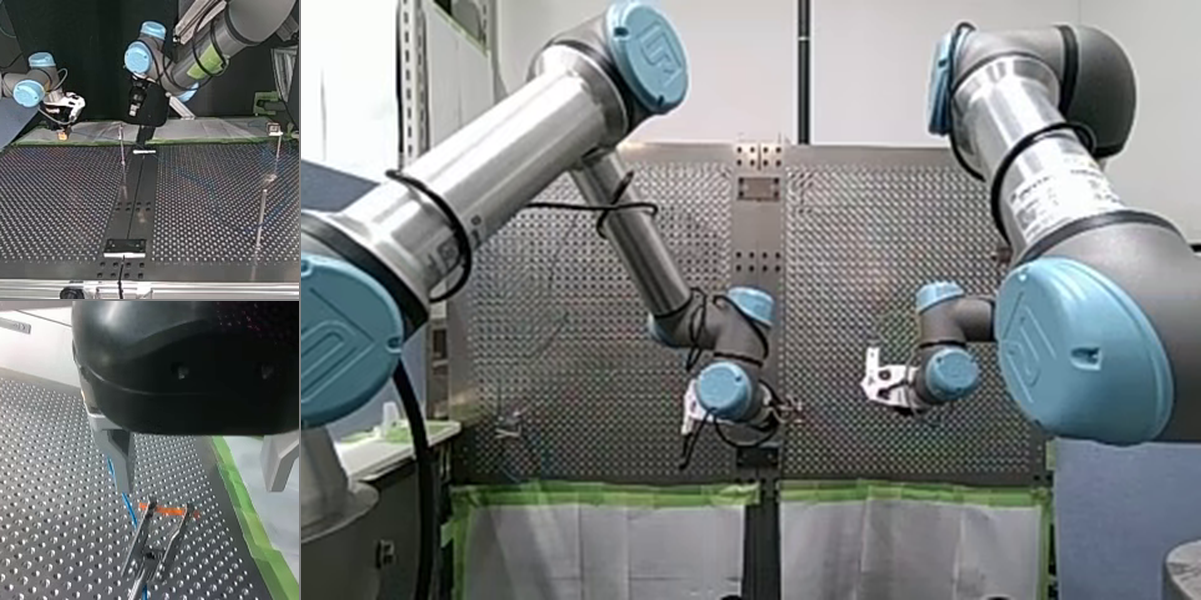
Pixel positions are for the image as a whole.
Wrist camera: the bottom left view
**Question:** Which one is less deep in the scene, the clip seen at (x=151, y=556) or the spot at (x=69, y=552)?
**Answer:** Looks like the clip seen at (x=151, y=556).

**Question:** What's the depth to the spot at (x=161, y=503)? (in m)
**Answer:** 0.538m from the camera.

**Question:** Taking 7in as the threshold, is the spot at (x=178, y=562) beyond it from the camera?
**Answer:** yes

